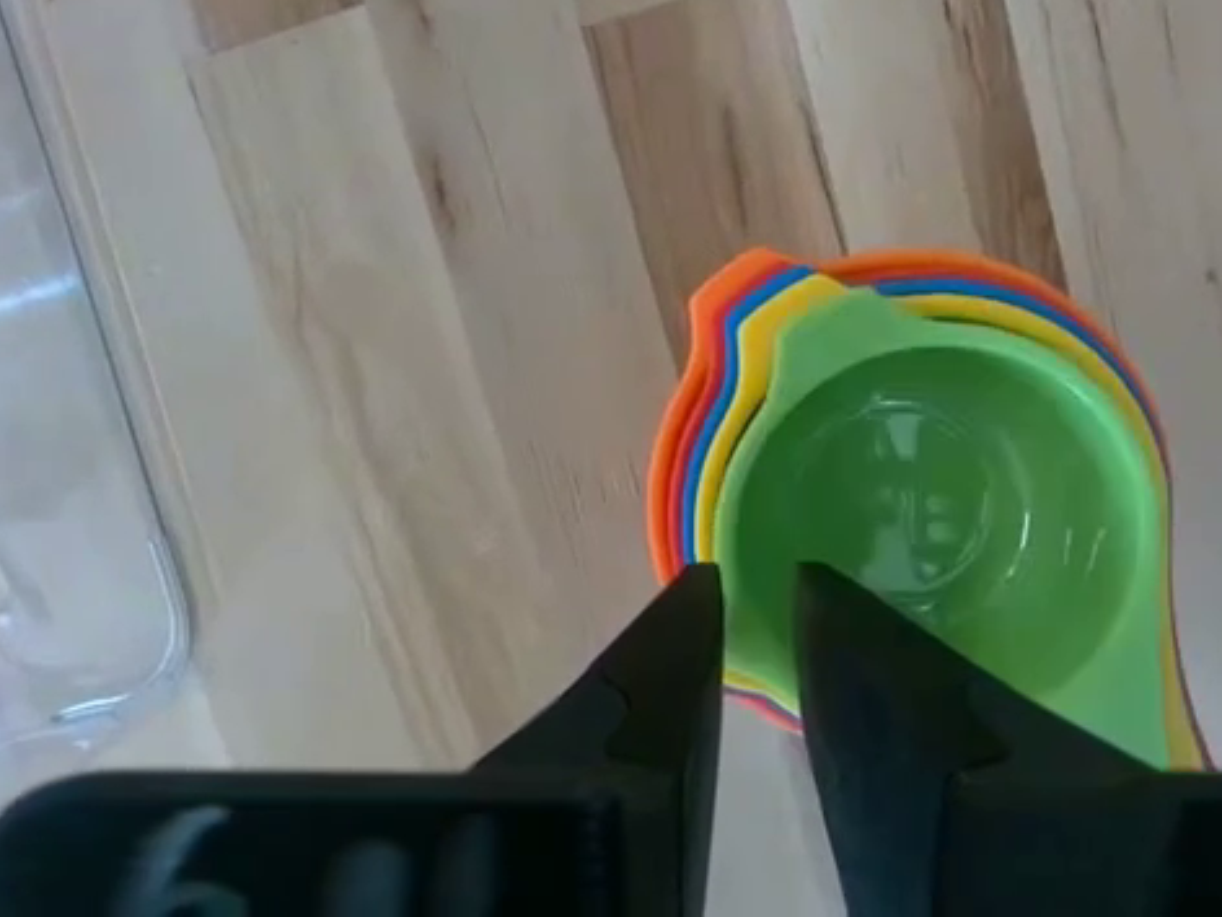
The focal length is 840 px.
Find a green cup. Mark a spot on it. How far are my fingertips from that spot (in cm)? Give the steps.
Where the fingertips would meet: pixel (767, 605), depth ≈ 11.0 cm
Green cup: pixel (938, 464), depth ≈ 13.6 cm
Forward = object depth - fingertip depth = 13.6 - 11.0 = 2.6 cm
Right of the fingertips ≈ 3.0 cm
Down from the fingertips ≈ -1.8 cm
Straight-line distance = √(forward² + right² + down²) = √(2.6² + 3.0² + (-1.8)²) = 4.4 cm
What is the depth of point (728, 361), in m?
0.12
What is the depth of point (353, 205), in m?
0.19
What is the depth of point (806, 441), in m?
0.14
